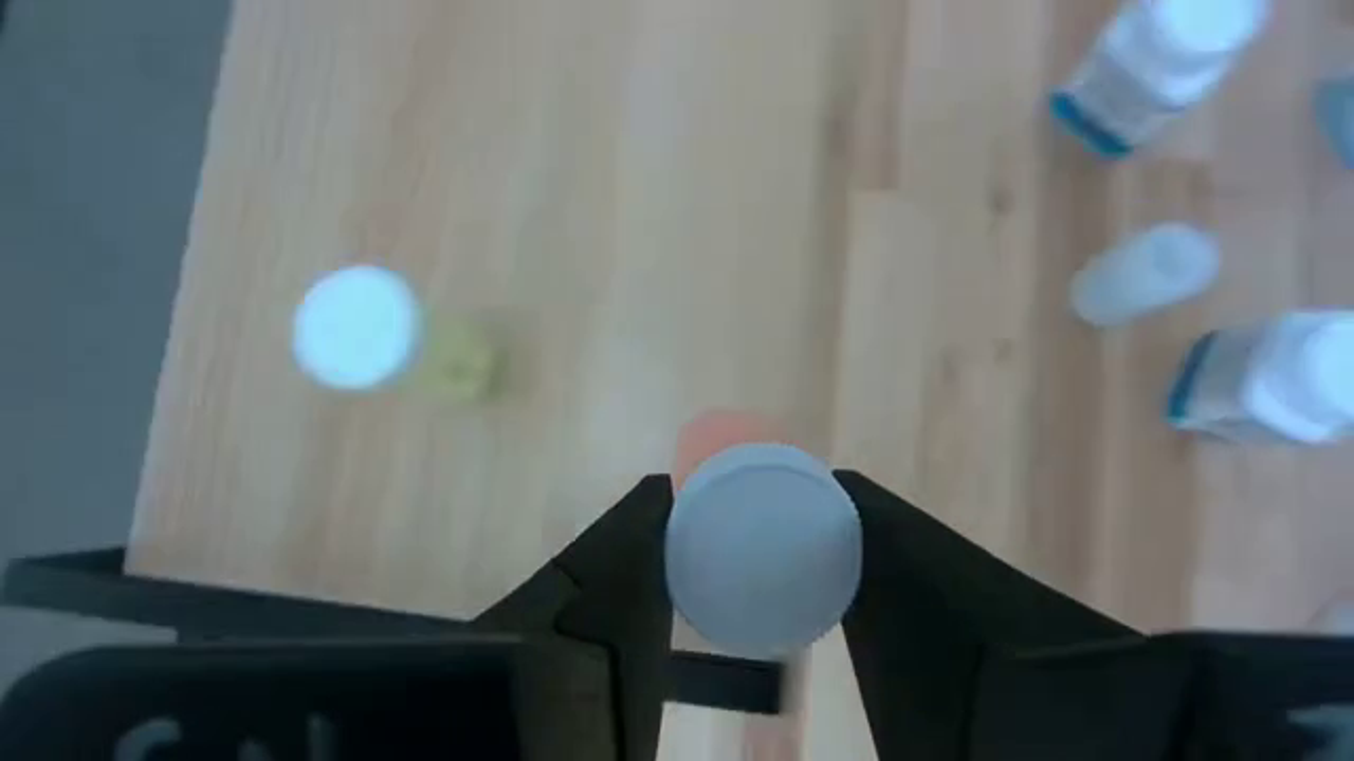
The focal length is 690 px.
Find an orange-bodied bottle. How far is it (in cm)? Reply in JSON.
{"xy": [764, 554], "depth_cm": 8.9}
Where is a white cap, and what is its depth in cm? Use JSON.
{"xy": [692, 559], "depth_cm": 8.8}
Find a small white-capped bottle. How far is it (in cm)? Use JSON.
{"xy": [356, 328], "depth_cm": 14.4}
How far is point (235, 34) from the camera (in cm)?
22.1
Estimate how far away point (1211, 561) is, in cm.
32.0
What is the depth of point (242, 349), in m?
0.209
